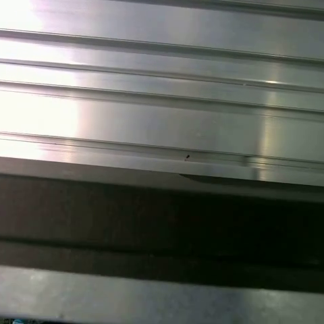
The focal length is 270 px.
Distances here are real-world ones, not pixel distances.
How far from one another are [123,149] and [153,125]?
0.032 m

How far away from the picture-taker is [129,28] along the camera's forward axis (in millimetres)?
201

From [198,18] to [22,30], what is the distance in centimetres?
13.3

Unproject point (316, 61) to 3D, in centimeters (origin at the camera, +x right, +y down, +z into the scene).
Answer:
(11.7, -7.6, 19.9)

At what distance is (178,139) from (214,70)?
61 millimetres

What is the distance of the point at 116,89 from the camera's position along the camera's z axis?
0.209 m

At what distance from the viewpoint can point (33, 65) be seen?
206 mm

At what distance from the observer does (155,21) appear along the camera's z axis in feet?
0.659

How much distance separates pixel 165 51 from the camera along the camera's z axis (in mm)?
202

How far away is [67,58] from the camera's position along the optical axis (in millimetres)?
205

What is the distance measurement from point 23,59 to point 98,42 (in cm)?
5.9

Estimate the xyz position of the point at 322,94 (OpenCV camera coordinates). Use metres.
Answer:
(0.126, -0.052, 0.205)

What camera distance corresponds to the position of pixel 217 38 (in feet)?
0.657

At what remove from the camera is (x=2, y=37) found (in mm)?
205

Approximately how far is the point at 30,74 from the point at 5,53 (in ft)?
0.080

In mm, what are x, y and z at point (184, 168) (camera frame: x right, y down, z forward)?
(18, 5, 220)

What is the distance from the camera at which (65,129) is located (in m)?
0.212
